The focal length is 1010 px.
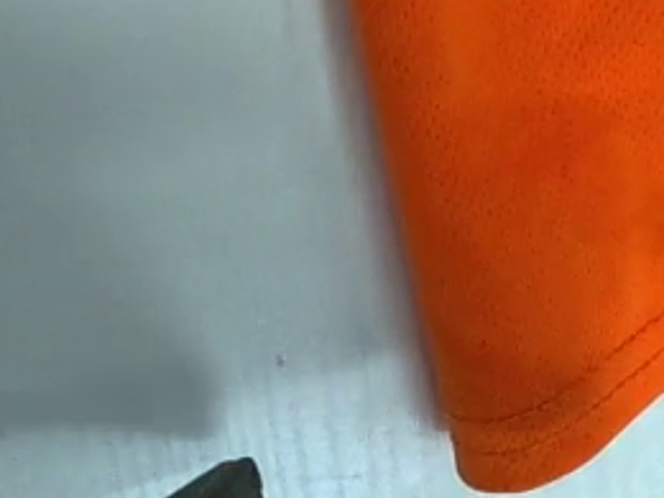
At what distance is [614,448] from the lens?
0.613 feet

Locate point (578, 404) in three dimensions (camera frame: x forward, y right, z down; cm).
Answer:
(16.5, 4.1, 2.6)

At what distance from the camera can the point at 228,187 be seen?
14.2 centimetres

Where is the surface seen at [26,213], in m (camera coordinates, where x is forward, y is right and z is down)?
(0.134, -0.038, -0.004)

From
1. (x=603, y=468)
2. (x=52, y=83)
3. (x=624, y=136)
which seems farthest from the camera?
(x=603, y=468)

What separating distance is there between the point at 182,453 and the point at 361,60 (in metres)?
0.064

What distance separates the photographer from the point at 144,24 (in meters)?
0.130

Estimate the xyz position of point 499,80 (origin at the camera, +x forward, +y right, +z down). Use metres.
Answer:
(0.142, 0.023, -0.023)

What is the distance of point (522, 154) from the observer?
147mm

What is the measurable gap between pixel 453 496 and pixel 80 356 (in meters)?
0.071

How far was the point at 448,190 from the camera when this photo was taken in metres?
0.146

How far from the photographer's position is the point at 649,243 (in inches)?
6.32

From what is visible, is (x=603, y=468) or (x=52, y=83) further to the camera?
(x=603, y=468)

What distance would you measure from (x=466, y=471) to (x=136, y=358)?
0.196 ft

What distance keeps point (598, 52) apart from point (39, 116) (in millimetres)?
76

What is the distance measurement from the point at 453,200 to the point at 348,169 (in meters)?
0.016

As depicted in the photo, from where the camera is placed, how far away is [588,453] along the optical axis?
0.171 m

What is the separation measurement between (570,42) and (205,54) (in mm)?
51

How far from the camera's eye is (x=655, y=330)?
0.168 metres

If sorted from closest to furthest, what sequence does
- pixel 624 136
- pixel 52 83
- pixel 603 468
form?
pixel 52 83, pixel 624 136, pixel 603 468

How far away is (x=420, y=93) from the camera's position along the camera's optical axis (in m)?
0.140
